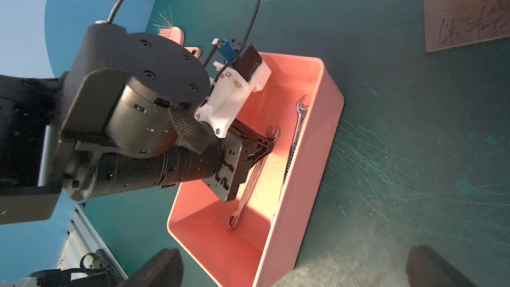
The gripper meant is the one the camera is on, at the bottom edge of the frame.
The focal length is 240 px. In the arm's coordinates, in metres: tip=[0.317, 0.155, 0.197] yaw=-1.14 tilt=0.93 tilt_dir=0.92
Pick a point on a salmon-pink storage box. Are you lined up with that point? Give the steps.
Salmon-pink storage box: pixel (246, 257)
Going straight down, the gripper lands at: (387, 241)
Gap right in the picture: about -0.163 m
Gap up in the picture: about -0.023 m
Picture right, in the arm's axes = (cos(yaw), sin(yaw)) = (cos(-1.14), sin(-1.14)) = (0.418, -0.909)
Picture up, in the arm's axes = (-sin(yaw), cos(yaw)) = (0.909, 0.418)
Move = gap right * picture right + gap up * picture up = -0.163 * (0.418, -0.909) + (-0.023) * (0.909, 0.418) = (-0.089, 0.139) m
New position = tip + move = (0.317, 0.155) + (-0.089, 0.139) = (0.228, 0.294) m
Length of the move = sqrt((-0.089)^2 + 0.139^2) = 0.165 m
Lined up (within 0.02 m)? 0.165 >= 0.02, so no
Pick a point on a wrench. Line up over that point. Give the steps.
Wrench: pixel (273, 136)
Going straight down, the gripper lands at: (387, 241)
Gap right in the picture: about -0.142 m
Gap up in the picture: about 0.126 m
Picture right, in the arm's axes = (cos(yaw), sin(yaw)) = (cos(-1.14), sin(-1.14)) = (0.418, -0.909)
Picture up, in the arm's axes = (-sin(yaw), cos(yaw)) = (0.909, 0.418)
Move = gap right * picture right + gap up * picture up = -0.142 * (0.418, -0.909) + 0.126 * (0.909, 0.418) = (0.055, 0.182) m
New position = tip + move = (0.317, 0.155) + (0.055, 0.182) = (0.372, 0.337) m
Length of the move = sqrt(0.055^2 + 0.182^2) = 0.190 m
Lined up before moving (within 0.02 m)? 0.190 >= 0.02, so no
